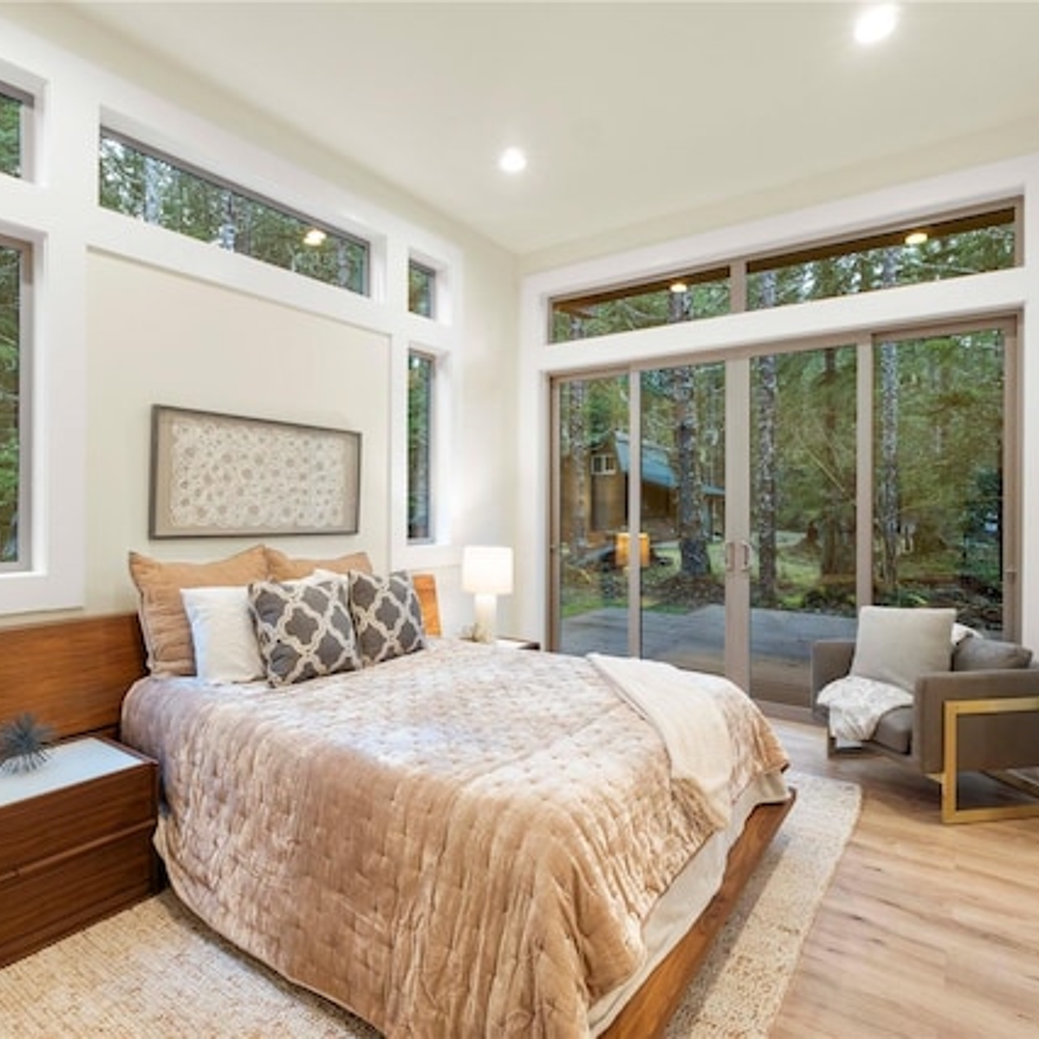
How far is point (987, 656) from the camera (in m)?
3.109
